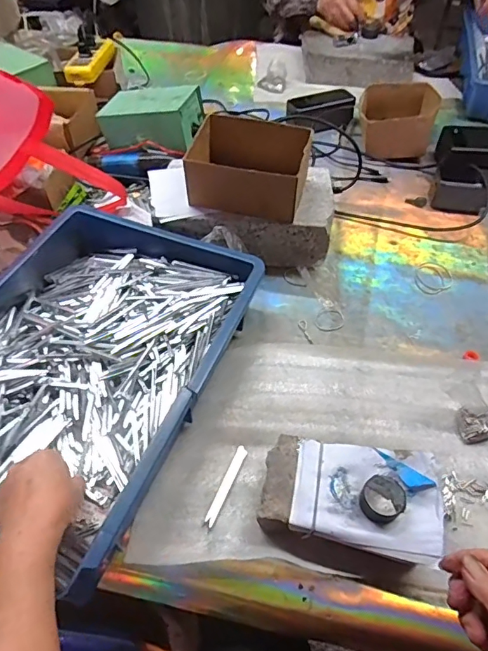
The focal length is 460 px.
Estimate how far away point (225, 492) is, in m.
0.488
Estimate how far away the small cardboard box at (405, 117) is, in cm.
86.3
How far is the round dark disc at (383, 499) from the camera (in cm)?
43.1
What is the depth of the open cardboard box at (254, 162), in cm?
63.0
